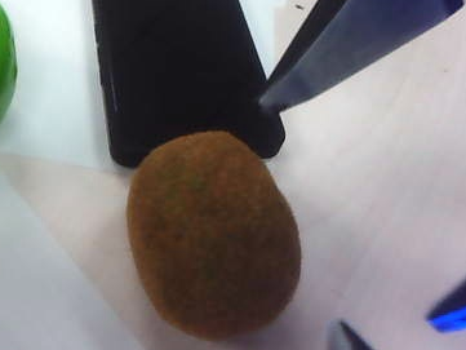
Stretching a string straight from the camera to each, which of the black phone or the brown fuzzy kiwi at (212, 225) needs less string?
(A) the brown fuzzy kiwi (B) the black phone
A

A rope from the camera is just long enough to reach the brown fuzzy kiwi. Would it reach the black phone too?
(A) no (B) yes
A

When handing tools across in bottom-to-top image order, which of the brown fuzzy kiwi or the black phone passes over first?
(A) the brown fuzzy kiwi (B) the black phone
A

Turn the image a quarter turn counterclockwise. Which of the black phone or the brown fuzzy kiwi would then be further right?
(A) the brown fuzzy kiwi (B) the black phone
A

